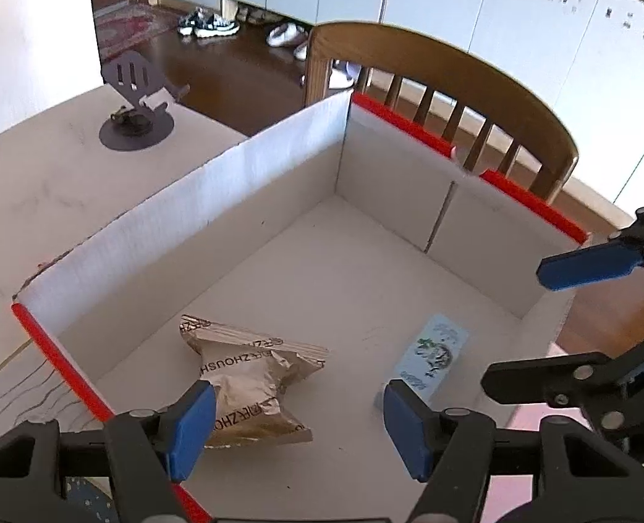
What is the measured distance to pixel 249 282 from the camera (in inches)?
13.37

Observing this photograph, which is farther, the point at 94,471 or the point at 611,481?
the point at 94,471

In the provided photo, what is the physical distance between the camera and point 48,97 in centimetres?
104.5

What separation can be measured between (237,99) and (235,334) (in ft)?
5.812

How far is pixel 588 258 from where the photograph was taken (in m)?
0.204

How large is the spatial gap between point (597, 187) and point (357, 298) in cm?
172.9

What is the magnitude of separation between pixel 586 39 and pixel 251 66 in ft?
4.888

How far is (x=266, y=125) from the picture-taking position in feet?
5.776

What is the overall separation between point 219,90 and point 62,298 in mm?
1886

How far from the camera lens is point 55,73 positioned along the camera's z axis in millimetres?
1020

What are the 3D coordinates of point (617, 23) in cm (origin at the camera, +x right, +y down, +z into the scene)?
(102.6, -82.8, 120.2)

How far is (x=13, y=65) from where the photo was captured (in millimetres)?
897

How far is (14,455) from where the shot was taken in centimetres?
7.2

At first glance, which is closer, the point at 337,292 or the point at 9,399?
the point at 9,399

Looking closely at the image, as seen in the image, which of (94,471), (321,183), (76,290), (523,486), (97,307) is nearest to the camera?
(94,471)

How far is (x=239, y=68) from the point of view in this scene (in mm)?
2046

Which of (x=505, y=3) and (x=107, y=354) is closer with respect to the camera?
(x=107, y=354)

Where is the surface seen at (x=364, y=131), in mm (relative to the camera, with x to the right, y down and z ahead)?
(34, -100, 347)

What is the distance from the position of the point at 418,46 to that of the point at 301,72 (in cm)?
156.7

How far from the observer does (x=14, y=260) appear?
32.5 cm

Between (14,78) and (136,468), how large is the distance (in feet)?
4.056

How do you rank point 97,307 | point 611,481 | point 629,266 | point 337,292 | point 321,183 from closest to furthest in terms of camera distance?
1. point 611,481
2. point 629,266
3. point 97,307
4. point 337,292
5. point 321,183

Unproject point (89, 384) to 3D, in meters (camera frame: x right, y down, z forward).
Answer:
(-0.098, 0.052, 0.172)
